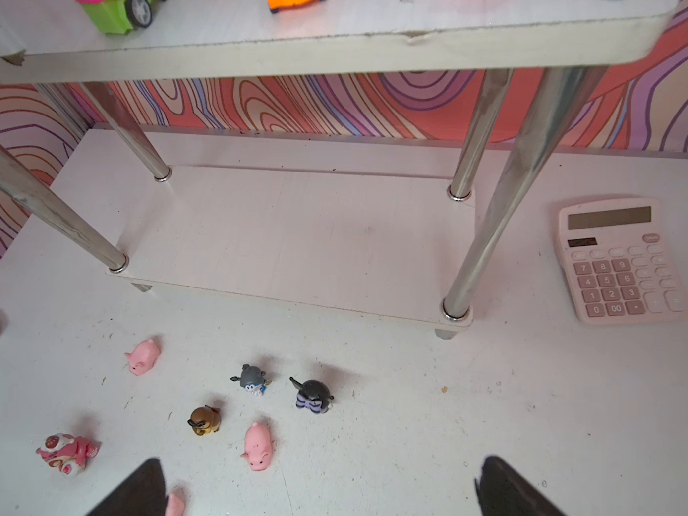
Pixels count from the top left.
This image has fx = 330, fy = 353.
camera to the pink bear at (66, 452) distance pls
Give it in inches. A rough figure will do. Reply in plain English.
In this image, the depth of the pink bear at (66, 452) is roughly 16 inches.
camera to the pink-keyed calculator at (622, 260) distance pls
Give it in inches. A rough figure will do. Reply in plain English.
In this image, the depth of the pink-keyed calculator at (622, 260) is roughly 17 inches.
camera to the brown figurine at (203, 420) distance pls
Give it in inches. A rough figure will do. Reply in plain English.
In this image, the depth of the brown figurine at (203, 420) is roughly 16 inches.
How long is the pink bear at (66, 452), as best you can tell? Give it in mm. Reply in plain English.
At its longest, the pink bear at (66, 452) measures roughly 58 millimeters.
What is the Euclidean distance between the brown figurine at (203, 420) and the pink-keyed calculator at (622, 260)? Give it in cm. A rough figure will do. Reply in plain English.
Between the brown figurine at (203, 420) and the pink-keyed calculator at (622, 260), the distance is 56 centimeters.
